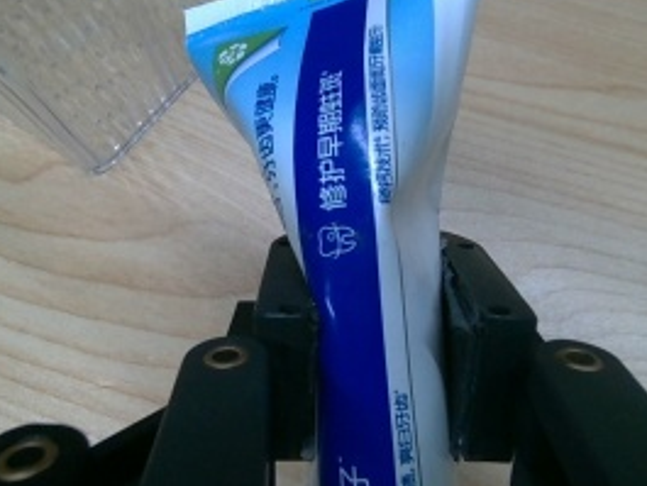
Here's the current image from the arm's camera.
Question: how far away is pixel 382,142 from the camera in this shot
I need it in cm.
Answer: 7.2 cm

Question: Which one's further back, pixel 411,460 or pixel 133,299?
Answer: Pixel 133,299

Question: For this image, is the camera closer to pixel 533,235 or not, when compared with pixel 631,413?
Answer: No

